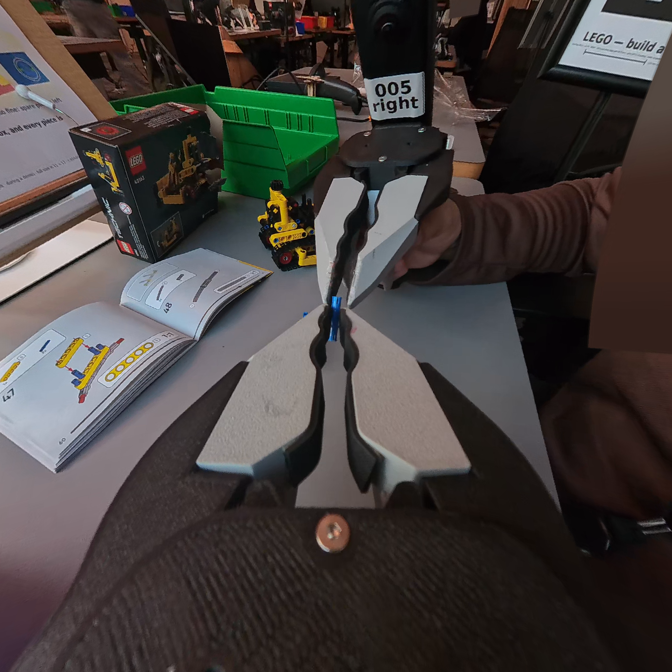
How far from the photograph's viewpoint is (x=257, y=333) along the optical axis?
261 millimetres

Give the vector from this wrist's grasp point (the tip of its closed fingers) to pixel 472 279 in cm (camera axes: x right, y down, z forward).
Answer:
(15.0, -4.7, 15.6)

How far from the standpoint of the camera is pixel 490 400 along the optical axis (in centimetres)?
22.0

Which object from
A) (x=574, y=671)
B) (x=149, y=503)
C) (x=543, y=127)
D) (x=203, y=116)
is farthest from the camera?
(x=543, y=127)

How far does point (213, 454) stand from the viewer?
2.63 inches

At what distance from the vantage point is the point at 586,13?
495mm

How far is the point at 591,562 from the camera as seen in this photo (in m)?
0.196

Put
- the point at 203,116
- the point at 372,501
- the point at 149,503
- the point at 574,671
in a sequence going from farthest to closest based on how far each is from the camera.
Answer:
the point at 203,116 → the point at 372,501 → the point at 149,503 → the point at 574,671

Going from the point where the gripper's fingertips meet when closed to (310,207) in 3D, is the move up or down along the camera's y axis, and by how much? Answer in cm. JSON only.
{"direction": "up", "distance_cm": 13.2}

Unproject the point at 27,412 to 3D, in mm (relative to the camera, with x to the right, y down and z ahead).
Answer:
(-210, 52, 192)

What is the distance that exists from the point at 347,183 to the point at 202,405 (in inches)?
6.77

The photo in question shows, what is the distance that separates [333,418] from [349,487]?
0.047 m

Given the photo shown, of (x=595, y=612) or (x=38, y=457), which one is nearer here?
(x=595, y=612)

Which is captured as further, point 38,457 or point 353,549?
point 38,457

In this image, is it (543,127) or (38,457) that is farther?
(543,127)

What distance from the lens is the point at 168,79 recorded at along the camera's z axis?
2.349 metres

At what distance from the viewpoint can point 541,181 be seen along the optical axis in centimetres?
79.9

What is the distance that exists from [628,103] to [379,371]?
50.52 inches

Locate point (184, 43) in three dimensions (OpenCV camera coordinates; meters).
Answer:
(-1.270, -2.451, 2.366)

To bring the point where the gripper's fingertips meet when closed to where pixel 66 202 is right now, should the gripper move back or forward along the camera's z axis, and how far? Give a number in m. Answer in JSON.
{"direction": "forward", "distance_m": 0.106}

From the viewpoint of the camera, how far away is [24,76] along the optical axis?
26.4 cm

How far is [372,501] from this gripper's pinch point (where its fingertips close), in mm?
119

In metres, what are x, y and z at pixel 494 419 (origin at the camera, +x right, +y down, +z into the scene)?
(0.118, 0.062, 0.210)

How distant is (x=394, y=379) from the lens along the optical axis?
8.8 centimetres

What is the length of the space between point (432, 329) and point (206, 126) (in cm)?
34.8

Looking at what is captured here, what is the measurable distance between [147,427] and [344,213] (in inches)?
7.79

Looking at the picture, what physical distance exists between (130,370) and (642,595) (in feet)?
1.179
